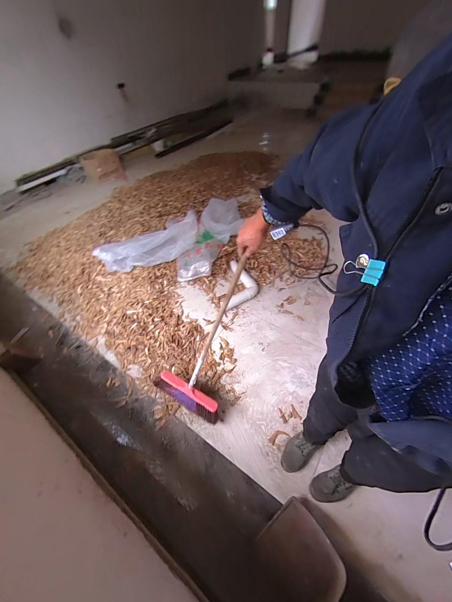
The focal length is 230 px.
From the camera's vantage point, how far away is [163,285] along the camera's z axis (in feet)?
5.837

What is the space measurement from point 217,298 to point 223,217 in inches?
32.75

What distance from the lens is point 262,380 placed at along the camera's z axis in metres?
1.301

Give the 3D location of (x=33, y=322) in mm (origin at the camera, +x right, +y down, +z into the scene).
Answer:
(-1367, 154, 1614)

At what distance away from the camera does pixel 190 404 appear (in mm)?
1121

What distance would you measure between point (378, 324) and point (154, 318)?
147.3 cm

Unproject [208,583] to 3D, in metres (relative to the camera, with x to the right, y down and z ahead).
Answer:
(-0.066, 1.057, 0.851)

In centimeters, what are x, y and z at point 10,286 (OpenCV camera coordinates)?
(-175.5, -11.7, 185.2)

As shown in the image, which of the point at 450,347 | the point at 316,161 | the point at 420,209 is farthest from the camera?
the point at 316,161

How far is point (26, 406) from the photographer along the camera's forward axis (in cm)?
109.5

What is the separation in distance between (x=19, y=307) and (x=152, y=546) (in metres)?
1.747

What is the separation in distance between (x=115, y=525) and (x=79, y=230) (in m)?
2.319

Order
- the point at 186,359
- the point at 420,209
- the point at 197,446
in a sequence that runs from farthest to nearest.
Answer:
1. the point at 186,359
2. the point at 197,446
3. the point at 420,209

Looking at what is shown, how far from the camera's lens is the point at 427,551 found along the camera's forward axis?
32.84 inches

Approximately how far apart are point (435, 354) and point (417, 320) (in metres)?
0.044

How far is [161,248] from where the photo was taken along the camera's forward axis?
6.142 ft

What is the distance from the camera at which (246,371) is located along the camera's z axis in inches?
52.49

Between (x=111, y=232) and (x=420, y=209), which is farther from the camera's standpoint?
(x=111, y=232)

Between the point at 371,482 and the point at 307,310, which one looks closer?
the point at 371,482

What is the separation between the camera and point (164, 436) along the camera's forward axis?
45.44 inches

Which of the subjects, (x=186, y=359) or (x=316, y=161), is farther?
(x=186, y=359)

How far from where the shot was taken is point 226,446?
1.114m

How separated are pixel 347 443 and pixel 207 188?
8.655ft
